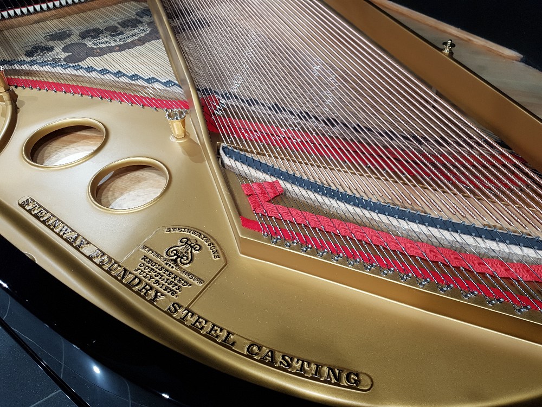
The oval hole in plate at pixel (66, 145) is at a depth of 0.68 m.
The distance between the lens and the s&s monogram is 0.50 m.
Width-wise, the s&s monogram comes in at 0.03 m.
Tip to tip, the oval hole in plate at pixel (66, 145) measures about 0.09 m.
